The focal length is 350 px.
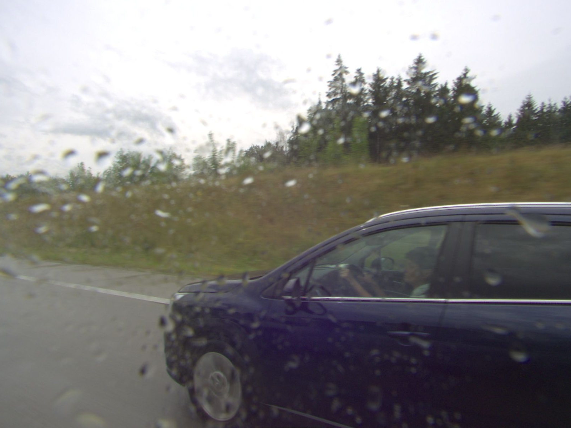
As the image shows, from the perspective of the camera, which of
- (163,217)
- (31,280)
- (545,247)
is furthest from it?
(163,217)

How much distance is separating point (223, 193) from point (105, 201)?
12533 mm

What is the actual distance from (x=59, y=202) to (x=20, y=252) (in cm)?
1682

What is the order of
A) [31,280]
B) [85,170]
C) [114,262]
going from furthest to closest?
[85,170] > [114,262] > [31,280]

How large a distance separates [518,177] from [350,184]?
6.67 meters

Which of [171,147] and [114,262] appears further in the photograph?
[171,147]

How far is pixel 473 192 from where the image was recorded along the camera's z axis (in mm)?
12980

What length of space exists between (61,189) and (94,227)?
806 inches

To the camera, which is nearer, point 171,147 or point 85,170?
point 171,147

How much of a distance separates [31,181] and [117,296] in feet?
155

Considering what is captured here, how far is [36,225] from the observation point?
2744cm

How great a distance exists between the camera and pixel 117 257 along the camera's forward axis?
16528mm

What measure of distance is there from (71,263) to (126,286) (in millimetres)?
7256

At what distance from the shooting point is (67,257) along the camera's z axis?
15170 millimetres

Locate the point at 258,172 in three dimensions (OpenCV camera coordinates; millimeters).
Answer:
(-1607, -2432, 21147)

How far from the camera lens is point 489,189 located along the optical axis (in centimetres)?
1286

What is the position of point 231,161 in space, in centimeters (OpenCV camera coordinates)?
(-421, -399, 2771)

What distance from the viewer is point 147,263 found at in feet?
46.4

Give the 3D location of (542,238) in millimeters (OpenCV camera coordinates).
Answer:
(1238, 113, 1666)

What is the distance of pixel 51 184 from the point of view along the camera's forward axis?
42290 mm

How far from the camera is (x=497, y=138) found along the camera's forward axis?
176 ft

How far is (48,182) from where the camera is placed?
4247 centimetres

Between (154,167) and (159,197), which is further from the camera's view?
(154,167)
